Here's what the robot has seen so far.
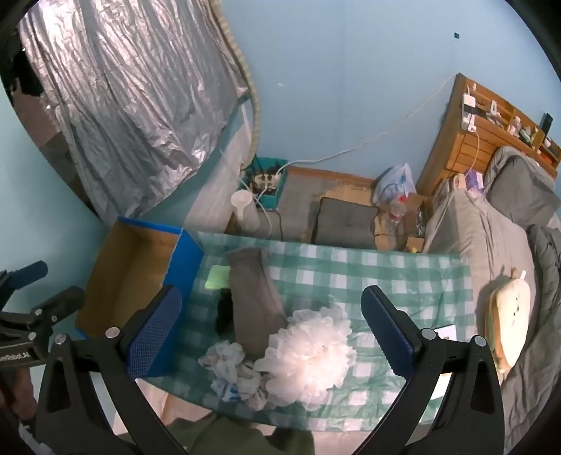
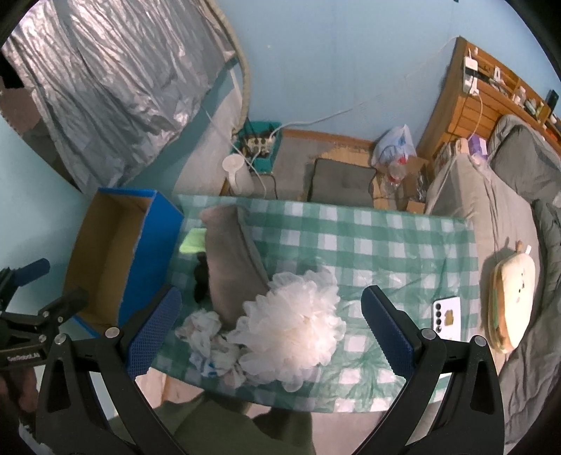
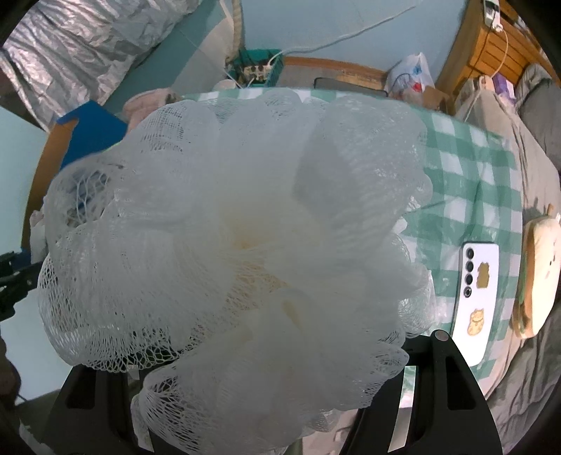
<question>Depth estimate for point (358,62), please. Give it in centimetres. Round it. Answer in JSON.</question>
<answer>{"result_cm": 91}</answer>
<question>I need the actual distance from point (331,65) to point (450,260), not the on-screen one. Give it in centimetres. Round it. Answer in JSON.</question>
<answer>{"result_cm": 130}</answer>
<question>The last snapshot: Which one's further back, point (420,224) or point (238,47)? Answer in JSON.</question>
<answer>{"result": "point (238,47)"}</answer>
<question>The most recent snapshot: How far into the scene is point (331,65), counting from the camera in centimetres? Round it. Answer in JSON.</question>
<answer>{"result_cm": 99}</answer>
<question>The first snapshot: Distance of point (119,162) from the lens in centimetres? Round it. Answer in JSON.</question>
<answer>{"result_cm": 47}</answer>
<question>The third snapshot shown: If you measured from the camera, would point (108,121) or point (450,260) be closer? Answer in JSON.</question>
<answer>{"result": "point (450,260)"}</answer>
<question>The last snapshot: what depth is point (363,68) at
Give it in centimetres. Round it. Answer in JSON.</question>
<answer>{"result_cm": 93}</answer>
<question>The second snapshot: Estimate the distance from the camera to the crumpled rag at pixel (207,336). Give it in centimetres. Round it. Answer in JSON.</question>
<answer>{"result_cm": 27}</answer>
